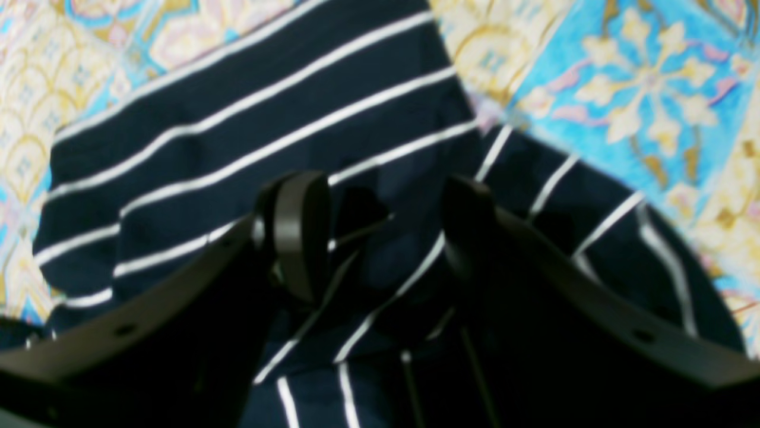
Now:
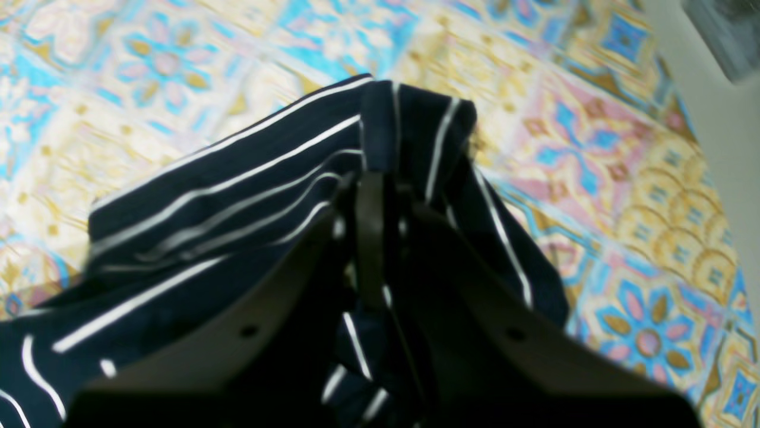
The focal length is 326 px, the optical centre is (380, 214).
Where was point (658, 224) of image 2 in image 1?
out of view
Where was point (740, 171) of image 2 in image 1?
out of view
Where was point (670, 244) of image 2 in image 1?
out of view
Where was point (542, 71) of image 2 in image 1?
out of view
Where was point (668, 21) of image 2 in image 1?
out of view
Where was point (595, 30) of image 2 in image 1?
out of view
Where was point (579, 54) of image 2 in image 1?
out of view
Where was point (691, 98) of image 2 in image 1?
out of view
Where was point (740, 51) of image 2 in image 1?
out of view
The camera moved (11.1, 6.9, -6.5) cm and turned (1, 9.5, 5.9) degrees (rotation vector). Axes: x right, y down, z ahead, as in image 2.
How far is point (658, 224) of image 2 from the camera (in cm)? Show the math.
Match in image 1: out of view, so can't triangulate
Depth: about 21.0 cm
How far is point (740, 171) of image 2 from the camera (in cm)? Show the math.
Match in image 1: out of view, so can't triangulate
Depth: about 22.0 cm
